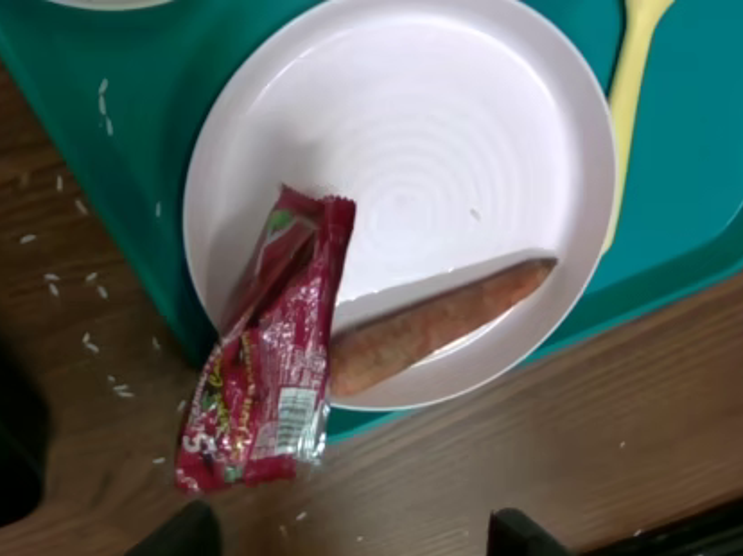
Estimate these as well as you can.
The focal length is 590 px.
With respect to the red wrapper, does a rightward slide of the gripper in the camera image move it toward it or away from it?
away from it
To get rid of the part of the teal tray @ (718,171) with a single half-width crop, which side should I cut away, right or left?
right
